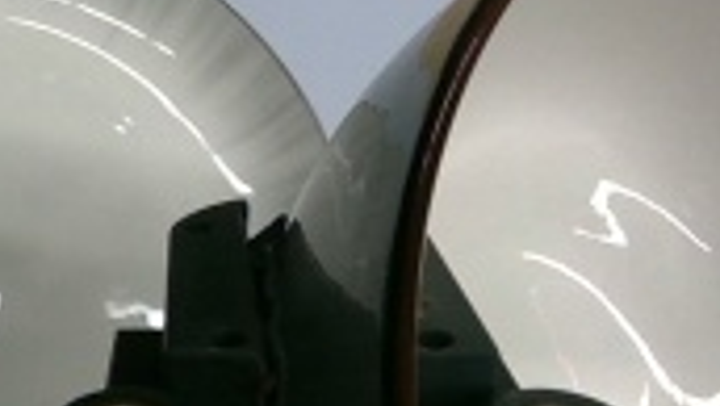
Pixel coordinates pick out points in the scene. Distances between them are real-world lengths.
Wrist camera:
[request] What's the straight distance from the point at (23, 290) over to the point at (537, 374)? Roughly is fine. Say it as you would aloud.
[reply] thirteen centimetres
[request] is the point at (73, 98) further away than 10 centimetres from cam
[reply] yes
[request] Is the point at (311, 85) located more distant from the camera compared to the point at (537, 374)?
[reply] yes
